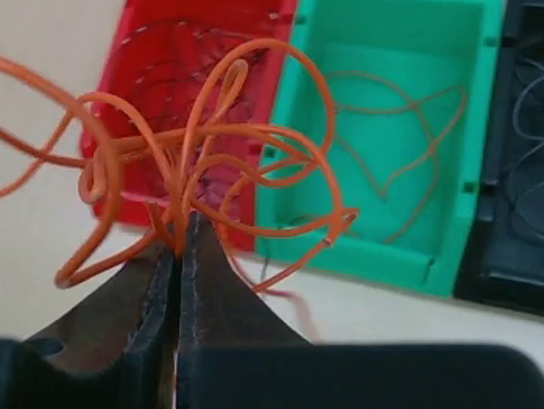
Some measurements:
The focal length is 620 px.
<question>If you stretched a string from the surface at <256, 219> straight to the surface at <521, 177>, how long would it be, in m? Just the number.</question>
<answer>0.172</answer>
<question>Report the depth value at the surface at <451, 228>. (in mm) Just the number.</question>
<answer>352</answer>
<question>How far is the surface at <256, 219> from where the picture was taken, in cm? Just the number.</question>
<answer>38.9</answer>
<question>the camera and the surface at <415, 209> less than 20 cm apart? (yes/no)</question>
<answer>No</answer>
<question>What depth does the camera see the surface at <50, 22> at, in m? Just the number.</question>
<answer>0.505</answer>
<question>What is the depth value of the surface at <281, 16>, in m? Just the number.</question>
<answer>0.388</answer>
